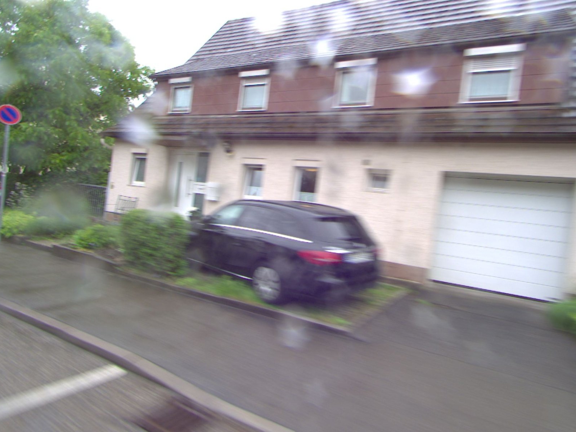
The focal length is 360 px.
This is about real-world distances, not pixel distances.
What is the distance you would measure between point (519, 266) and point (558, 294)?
2.47ft

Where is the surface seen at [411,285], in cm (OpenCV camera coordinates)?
(243, 131, 687)

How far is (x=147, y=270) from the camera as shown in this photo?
21.0 ft

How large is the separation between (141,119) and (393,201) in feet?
30.3

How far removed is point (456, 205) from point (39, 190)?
1456 centimetres

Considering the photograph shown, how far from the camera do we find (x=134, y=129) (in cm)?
1168

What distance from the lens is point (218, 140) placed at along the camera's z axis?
991cm

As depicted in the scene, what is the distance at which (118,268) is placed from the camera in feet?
21.3

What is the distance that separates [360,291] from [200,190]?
6.86 meters

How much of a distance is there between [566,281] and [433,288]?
7.23 ft

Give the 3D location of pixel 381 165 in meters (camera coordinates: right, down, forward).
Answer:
(2.00, -1.03, 7.56)

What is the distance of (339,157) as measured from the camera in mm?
8068

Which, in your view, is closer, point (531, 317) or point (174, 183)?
point (531, 317)

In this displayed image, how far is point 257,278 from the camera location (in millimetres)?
5194

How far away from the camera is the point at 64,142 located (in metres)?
14.8

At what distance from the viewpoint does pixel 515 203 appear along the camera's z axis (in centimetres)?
669

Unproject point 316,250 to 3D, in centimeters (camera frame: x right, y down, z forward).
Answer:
(38, 45, 480)

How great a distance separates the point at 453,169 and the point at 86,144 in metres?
12.7

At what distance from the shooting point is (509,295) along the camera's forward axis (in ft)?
21.7

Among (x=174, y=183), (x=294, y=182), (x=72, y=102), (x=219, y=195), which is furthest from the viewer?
(x=72, y=102)

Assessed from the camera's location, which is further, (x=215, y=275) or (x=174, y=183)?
(x=174, y=183)

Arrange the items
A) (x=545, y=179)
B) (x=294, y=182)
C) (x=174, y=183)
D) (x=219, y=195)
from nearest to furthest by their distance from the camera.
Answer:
1. (x=545, y=179)
2. (x=294, y=182)
3. (x=219, y=195)
4. (x=174, y=183)

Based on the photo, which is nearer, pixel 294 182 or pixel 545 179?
pixel 545 179
